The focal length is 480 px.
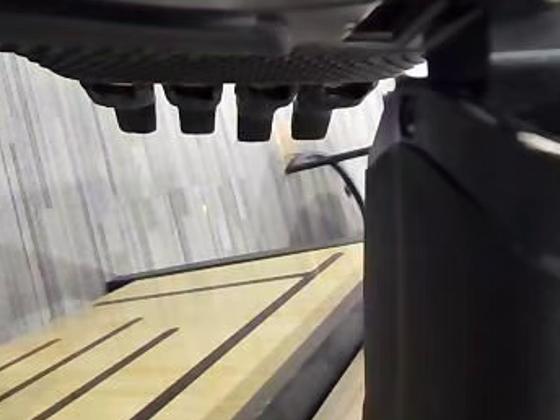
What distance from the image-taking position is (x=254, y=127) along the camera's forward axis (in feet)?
0.360

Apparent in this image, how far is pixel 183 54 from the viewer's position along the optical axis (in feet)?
0.213

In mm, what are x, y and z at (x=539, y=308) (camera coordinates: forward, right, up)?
(50, 25, -9)

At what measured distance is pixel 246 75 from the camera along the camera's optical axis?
75 mm

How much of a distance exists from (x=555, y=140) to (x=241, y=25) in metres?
0.035

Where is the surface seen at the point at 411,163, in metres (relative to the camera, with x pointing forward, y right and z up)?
(0.061, 0.016, 0.006)

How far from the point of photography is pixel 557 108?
57 millimetres

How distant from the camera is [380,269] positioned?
6.7 centimetres

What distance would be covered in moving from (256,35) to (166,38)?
1.1 cm

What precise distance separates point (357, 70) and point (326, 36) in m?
0.015

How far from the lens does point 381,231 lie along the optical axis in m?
0.067

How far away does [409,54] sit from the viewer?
7.0 centimetres

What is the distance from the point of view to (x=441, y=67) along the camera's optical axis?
6.1cm

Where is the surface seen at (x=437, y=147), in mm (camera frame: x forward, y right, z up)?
(58, 18, 7)

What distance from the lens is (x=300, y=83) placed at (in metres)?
0.081

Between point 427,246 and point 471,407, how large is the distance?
1.7 centimetres

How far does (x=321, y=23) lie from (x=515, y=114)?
24 millimetres
